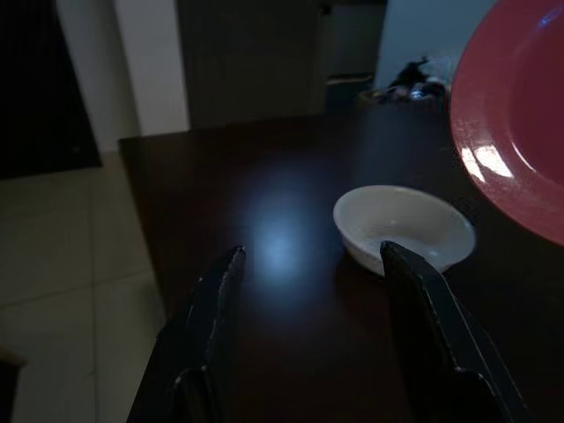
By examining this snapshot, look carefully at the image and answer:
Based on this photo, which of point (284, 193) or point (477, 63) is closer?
point (477, 63)

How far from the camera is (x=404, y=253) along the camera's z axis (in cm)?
9.4

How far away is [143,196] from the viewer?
1.620 feet

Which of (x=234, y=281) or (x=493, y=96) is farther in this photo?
(x=493, y=96)

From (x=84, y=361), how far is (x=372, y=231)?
0.864 m

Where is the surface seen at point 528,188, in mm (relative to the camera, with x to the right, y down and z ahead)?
(180, -15, 260)

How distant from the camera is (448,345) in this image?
6.7 cm

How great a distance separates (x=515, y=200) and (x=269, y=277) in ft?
0.755

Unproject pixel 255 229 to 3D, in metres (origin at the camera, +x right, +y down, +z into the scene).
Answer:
(-0.035, 0.025, 0.437)

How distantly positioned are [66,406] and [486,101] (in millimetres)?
1018

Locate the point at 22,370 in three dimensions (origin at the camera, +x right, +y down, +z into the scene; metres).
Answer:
(-0.650, 0.403, 0.883)

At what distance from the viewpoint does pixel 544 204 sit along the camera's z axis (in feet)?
0.827

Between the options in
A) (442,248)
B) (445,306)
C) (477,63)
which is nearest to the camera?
(445,306)

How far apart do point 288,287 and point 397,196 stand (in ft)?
0.613

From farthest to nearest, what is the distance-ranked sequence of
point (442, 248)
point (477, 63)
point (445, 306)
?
point (442, 248) → point (477, 63) → point (445, 306)

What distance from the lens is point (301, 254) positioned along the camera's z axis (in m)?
0.402

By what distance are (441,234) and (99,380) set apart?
0.884 meters

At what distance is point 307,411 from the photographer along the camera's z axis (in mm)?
256

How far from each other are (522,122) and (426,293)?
26.3cm

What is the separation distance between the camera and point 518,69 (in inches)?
10.57

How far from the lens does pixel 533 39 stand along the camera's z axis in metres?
0.263

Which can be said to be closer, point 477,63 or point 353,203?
point 477,63

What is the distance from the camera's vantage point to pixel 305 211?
47.2 centimetres
